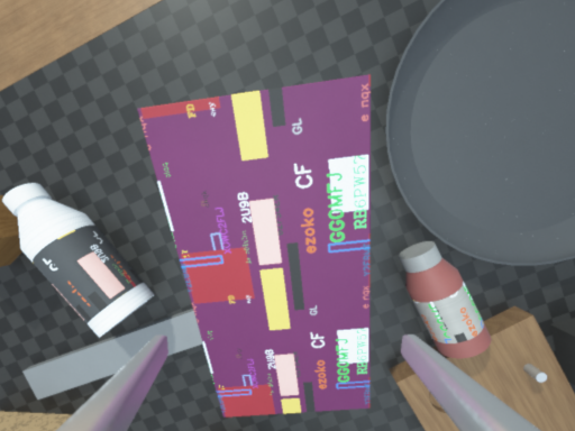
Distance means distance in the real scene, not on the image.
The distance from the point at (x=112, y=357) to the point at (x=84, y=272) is 10.8 cm.
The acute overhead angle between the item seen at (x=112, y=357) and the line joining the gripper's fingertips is 22°.
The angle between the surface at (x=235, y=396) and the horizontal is 14°.
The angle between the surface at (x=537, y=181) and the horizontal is 0°.
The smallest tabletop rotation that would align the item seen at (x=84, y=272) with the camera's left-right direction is 52°.
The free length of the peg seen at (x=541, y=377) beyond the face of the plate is 1.3 cm.
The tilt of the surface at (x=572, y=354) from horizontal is 90°.
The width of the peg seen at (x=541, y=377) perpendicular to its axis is 0.8 cm.
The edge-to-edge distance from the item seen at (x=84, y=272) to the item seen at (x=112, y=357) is 1.5 cm.
